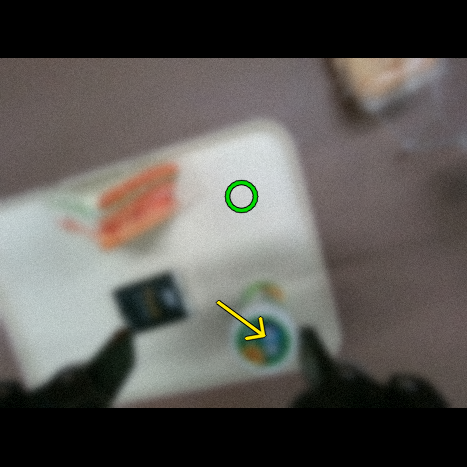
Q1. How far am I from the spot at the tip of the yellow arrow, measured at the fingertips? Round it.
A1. 9 centimeters.

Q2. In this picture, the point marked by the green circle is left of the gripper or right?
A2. Right.

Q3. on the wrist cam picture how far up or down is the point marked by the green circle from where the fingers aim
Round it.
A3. Up: 7 centimeters.

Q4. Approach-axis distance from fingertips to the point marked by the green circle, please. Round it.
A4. 15 centimeters.

